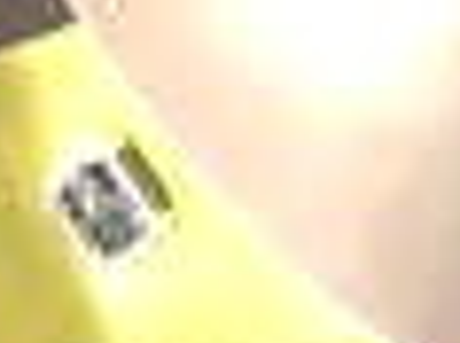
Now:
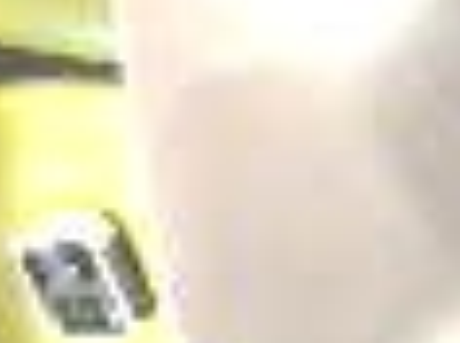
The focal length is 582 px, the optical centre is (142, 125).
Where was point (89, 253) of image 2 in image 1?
[106, 165]
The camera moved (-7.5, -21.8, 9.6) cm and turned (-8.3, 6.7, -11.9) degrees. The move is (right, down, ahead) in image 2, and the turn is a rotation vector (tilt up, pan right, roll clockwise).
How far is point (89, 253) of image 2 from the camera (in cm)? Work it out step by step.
In image 1: (106, 165)
Lens distortion: small
With the camera's turn undone = (106, 165) rotated by (8.3, -6.7, 11.9) degrees = (38, 65)
Shift in y = 65 - 253 = -188 px
Pixels from centre = 65 - 125 = -60 px
Depth = (focal length * move down - pixels from centre * move ahead) / shift = (582 * (-21.8) - (-60) * 9.6) / (-188) = (-12687.6 - (-576)) / (-188) = -12111.6 / (-188) = 64.4 cm
